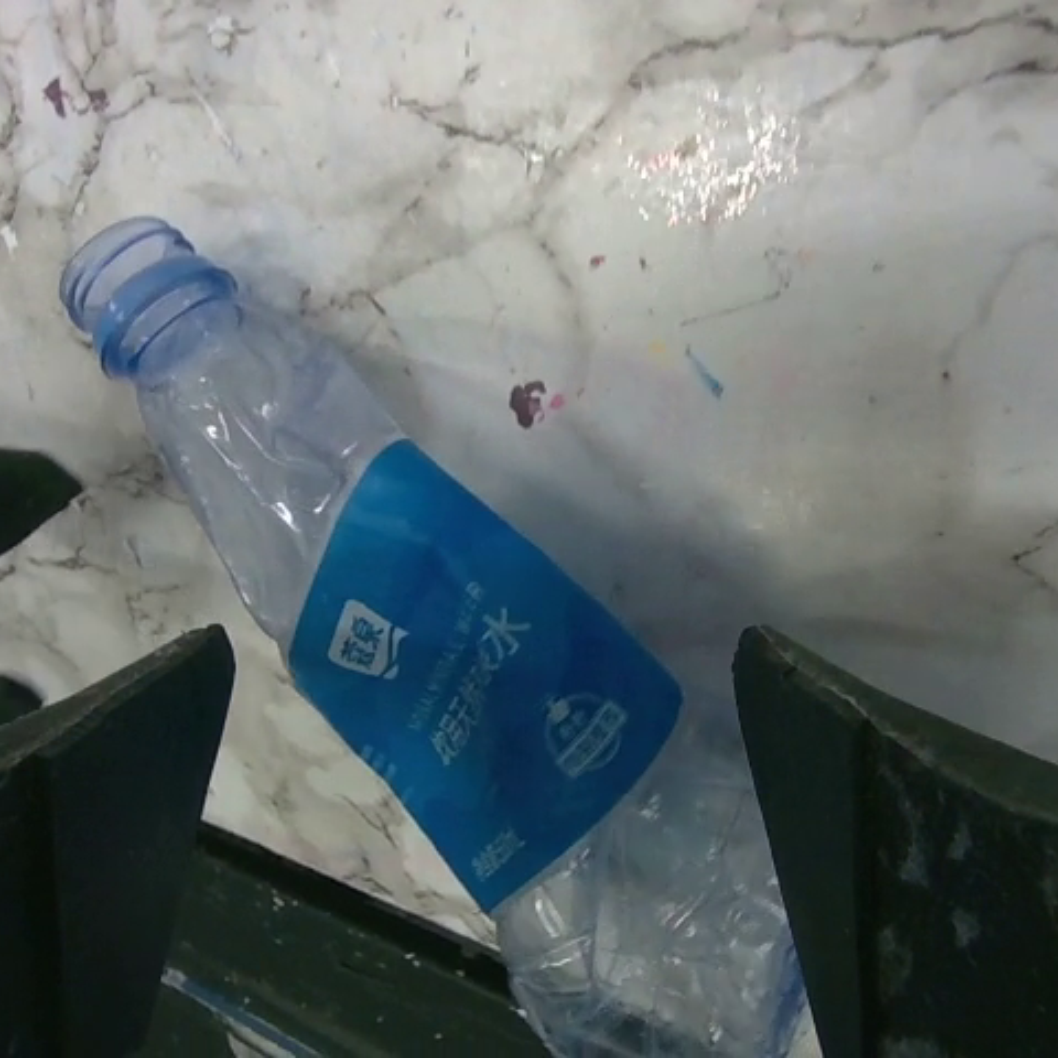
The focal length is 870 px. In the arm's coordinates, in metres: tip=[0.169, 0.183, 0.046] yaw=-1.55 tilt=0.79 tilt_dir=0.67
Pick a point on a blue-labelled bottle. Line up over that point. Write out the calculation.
Blue-labelled bottle: at (459, 662)
Going straight down, the gripper lands at: (480, 648)
Gap right in the image ≈ 0.002 m
Gap up in the image ≈ 0.001 m
Image right, in the arm's axes = (cos(yaw), sin(yaw)) = (cos(-1.55), sin(-1.55)) = (0.021, -1.000)
Image up, in the arm's axes = (-sin(yaw), cos(yaw)) = (1.000, 0.021)
Move = gap right * image right + gap up * image up = 0.002 * (0.021, -1.000) + 0.001 * (1.000, 0.021) = (0.001, -0.002) m
New position = tip + move = (0.169, 0.183) + (0.001, -0.002) = (0.170, 0.181) m
Distance to move = sqrt(0.001^2 + (-0.002)^2) = 0.002 m
Lined up to begin with (within 0.02 m)? 0.002 < 0.02, so yes
